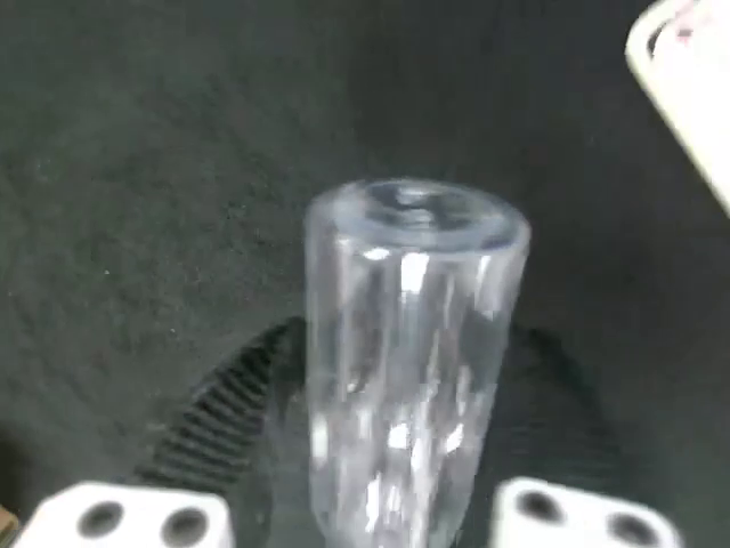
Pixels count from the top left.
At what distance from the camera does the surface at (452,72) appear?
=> ~16.3cm.
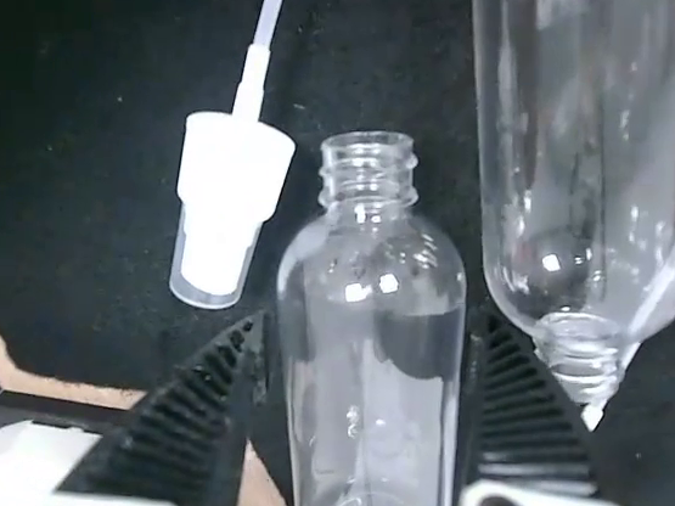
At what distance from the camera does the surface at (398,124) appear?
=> ~12.5cm.
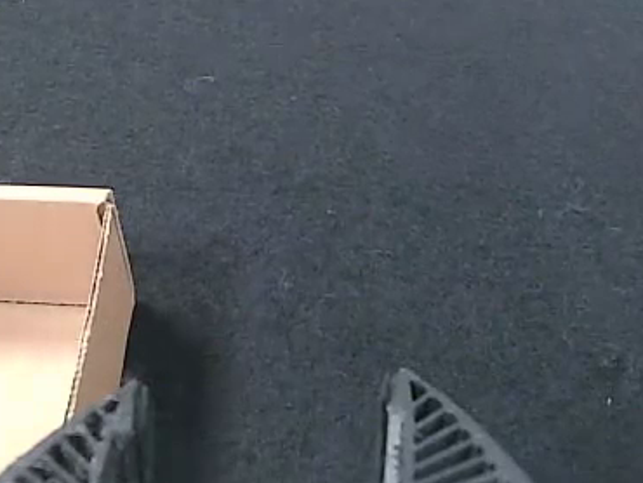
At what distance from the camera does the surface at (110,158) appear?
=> ~29.1cm.
